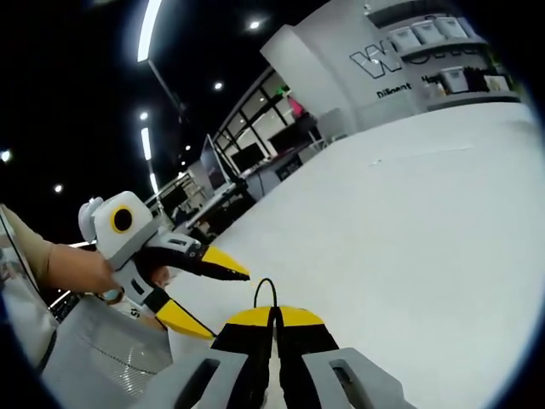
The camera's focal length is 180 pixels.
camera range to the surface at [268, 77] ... 250.4 centimetres
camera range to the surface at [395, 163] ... 32.6 centimetres
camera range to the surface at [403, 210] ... 20.6 centimetres
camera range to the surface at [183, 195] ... 269.8 centimetres
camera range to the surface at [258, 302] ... 22.4 centimetres
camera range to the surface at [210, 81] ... 227.9 centimetres
